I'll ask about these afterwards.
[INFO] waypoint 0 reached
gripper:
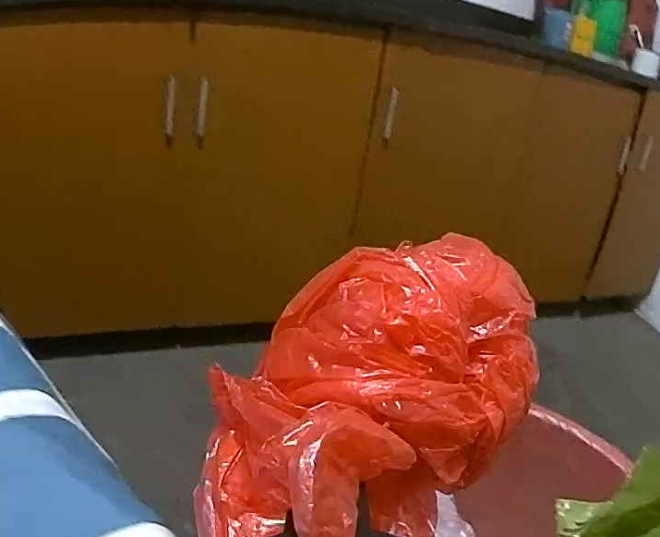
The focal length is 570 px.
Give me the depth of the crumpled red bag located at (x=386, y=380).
121 millimetres.

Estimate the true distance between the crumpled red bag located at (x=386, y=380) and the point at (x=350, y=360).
9 millimetres.

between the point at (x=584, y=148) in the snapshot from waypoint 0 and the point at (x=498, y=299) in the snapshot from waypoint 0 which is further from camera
The point at (x=584, y=148) in the snapshot from waypoint 0.

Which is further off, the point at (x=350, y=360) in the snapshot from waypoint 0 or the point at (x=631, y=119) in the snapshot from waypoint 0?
The point at (x=631, y=119) in the snapshot from waypoint 0.

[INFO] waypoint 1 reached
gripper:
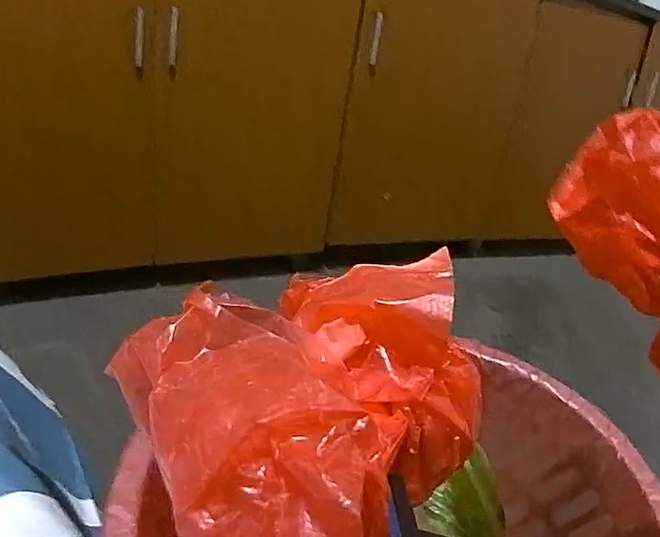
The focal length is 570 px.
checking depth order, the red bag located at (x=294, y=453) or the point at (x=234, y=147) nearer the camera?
The red bag located at (x=294, y=453).

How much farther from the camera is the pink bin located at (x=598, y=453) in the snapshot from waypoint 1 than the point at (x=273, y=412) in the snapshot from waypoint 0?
177 millimetres.

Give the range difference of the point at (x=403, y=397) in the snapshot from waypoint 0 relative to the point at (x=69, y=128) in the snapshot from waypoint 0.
-817 millimetres.

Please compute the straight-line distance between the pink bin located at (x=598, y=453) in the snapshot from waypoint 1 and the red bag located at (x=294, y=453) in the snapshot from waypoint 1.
274 millimetres.

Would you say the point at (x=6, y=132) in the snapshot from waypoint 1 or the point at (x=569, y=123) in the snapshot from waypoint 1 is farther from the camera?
The point at (x=569, y=123) in the snapshot from waypoint 1.

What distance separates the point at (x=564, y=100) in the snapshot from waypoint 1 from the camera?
1276 millimetres.

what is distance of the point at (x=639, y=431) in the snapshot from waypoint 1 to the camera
1006 millimetres.

